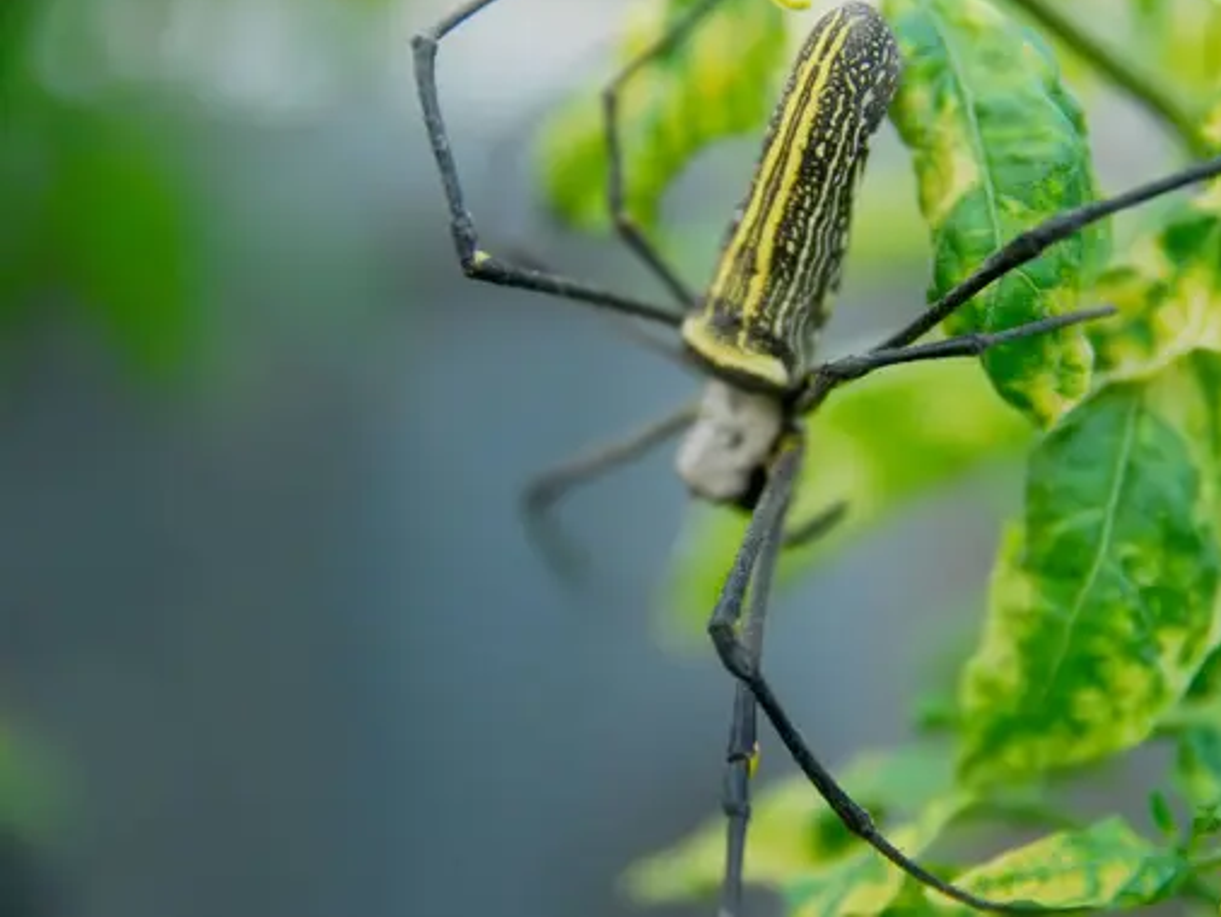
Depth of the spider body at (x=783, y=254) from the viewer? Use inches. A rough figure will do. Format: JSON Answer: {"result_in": 7}
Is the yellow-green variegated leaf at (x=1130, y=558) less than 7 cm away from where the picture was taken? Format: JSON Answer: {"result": false}
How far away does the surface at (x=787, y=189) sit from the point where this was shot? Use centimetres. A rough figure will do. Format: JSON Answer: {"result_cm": 17}
